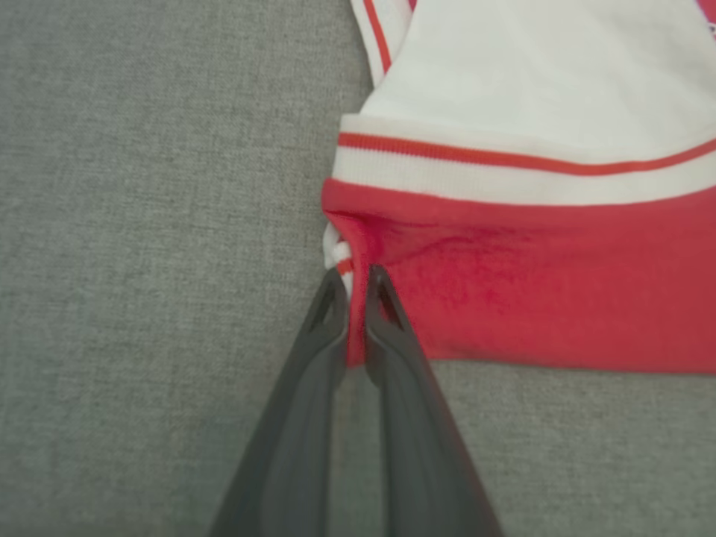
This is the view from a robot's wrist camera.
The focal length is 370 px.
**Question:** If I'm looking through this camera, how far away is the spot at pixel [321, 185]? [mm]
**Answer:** 110 millimeters

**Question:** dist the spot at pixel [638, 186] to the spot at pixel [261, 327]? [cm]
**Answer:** 12.5 centimeters

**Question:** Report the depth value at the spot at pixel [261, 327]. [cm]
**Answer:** 9.8 centimeters

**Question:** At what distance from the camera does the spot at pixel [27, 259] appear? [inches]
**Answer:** 3.7 inches

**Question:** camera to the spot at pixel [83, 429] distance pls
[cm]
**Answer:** 8.7 centimeters

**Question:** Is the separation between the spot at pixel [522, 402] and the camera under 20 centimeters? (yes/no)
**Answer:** Yes

